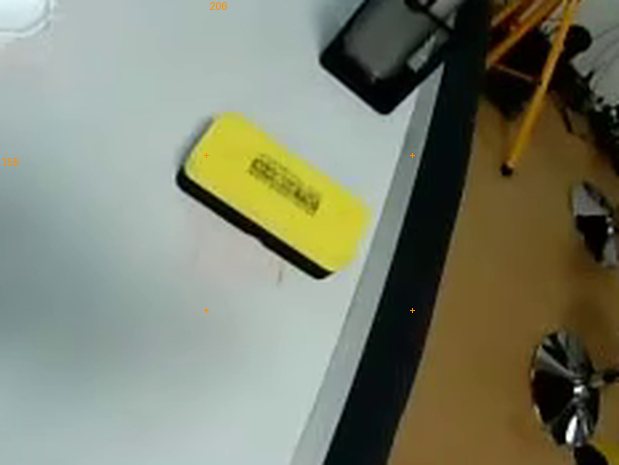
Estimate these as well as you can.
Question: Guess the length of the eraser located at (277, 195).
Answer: 0.115 m

